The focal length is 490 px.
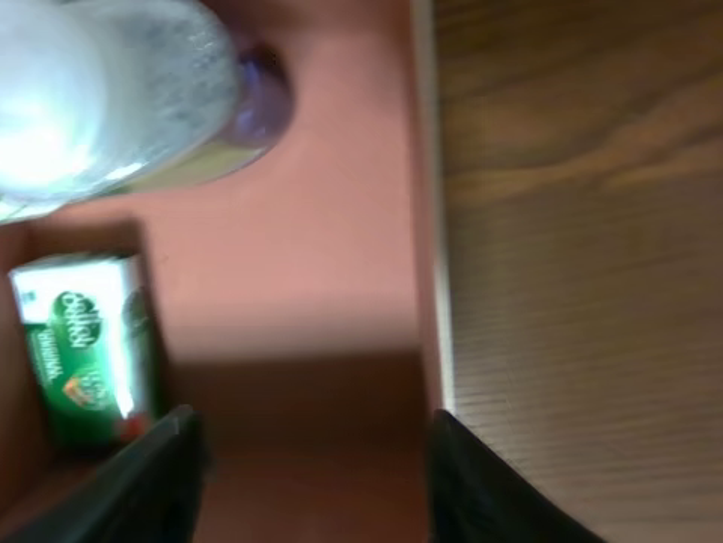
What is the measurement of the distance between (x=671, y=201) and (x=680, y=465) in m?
0.124

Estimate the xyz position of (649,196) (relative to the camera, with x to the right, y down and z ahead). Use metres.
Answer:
(0.121, -0.032, 0.220)

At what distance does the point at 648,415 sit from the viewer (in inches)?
9.42

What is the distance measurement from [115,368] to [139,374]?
0.011 meters

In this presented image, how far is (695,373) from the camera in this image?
235 mm

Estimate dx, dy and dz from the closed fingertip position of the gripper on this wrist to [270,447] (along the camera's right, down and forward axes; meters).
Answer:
(-0.036, 0.054, 0.149)

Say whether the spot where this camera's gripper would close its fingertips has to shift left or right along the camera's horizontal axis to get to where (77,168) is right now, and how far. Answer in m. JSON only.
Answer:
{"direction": "left", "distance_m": 0.052}

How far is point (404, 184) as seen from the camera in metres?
0.216

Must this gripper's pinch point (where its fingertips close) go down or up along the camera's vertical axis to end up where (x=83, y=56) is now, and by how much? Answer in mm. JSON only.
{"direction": "up", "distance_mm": 77}

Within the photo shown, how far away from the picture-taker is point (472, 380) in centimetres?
23.8

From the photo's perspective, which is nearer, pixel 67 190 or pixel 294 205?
pixel 67 190

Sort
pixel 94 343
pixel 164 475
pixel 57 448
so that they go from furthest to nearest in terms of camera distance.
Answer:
pixel 57 448 > pixel 94 343 > pixel 164 475

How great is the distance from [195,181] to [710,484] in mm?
271

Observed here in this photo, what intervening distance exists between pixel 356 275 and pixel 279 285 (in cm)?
3.6

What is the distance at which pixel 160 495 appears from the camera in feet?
0.258

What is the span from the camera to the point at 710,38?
0.682 feet

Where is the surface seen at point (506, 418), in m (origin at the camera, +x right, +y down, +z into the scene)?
(0.068, 0.070, 0.241)

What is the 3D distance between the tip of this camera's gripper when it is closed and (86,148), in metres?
0.077

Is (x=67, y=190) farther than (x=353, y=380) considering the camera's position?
No

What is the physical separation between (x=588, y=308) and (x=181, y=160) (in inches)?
7.36

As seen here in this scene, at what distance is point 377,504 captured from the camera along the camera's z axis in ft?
0.660

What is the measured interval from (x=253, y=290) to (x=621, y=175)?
0.168 m

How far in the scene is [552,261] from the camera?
8.91 inches

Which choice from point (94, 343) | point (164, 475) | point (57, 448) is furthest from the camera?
point (57, 448)

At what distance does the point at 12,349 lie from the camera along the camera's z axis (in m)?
0.205

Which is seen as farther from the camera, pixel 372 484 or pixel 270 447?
pixel 270 447

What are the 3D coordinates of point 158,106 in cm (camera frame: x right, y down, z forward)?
(-4.5, -3.7, 10.4)
